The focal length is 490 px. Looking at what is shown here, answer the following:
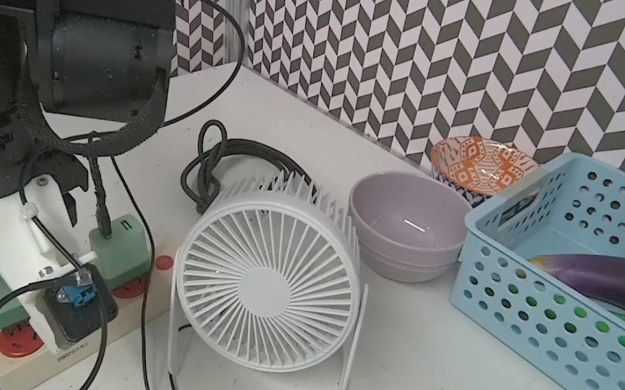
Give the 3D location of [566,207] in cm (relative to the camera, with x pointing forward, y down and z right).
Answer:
(56.0, 1.4, 24.9)

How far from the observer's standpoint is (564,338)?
398 millimetres

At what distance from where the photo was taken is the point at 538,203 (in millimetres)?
525

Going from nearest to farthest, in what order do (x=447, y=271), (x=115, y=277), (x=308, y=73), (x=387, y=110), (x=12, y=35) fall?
(x=12, y=35), (x=115, y=277), (x=447, y=271), (x=387, y=110), (x=308, y=73)

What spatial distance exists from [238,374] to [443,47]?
43.2 centimetres

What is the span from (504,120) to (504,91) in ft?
0.095

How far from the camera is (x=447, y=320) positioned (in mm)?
453

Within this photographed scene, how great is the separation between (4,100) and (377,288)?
352mm

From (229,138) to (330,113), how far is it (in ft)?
0.582

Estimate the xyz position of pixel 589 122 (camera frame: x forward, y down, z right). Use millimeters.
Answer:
(536, -63, 255)

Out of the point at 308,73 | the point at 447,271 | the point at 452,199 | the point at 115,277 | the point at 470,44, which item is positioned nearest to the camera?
the point at 115,277

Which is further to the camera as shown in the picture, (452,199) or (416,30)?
(416,30)

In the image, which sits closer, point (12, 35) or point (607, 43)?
point (12, 35)

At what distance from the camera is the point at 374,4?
0.659 meters

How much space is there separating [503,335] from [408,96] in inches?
12.62

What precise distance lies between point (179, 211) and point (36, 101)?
30.6 centimetres

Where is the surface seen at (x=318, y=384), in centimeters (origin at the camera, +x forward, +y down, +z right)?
(37.3, 13.6, 0.2)

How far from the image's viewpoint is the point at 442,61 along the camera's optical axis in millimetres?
619

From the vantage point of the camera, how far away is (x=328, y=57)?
73.5cm

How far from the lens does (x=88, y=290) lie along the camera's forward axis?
25.0cm

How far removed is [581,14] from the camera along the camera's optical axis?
51.5 cm

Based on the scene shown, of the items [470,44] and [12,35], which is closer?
[12,35]

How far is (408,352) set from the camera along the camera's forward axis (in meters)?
0.414
